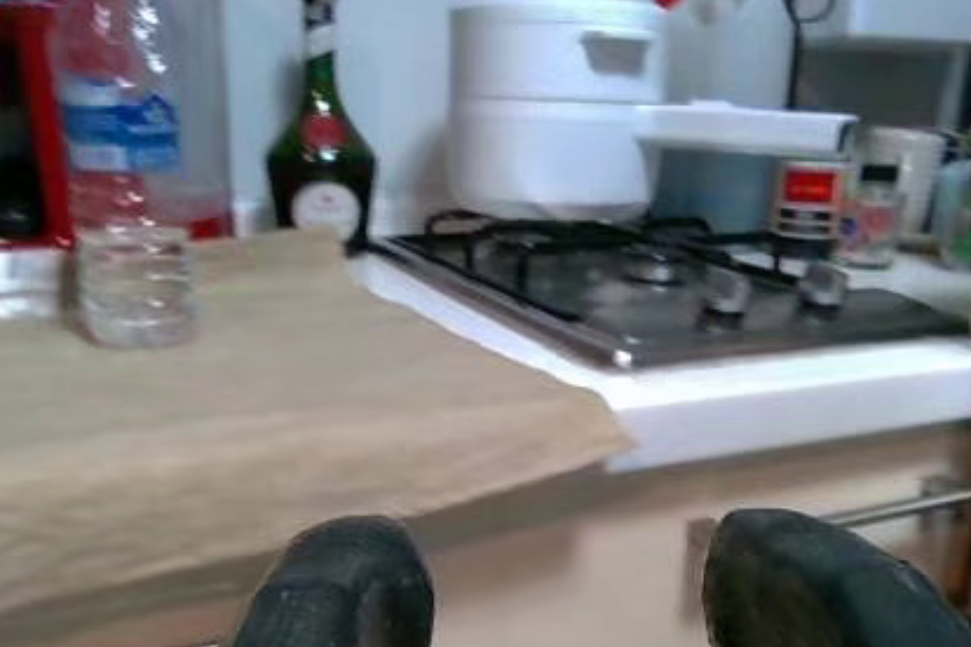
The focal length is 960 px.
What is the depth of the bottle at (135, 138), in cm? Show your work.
True span: about 6.2 cm
Endpoints: (66, 147), (176, 134)
Span in pixels = sqrt((176 - 66)^2 + (147 - 134)^2) = 111 px
Distance = focal length * true span / span in pixels = 960 * 6.2 / 111 = 53.6 cm
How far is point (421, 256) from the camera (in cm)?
79.9
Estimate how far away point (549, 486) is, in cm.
50.8
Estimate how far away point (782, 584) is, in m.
0.084
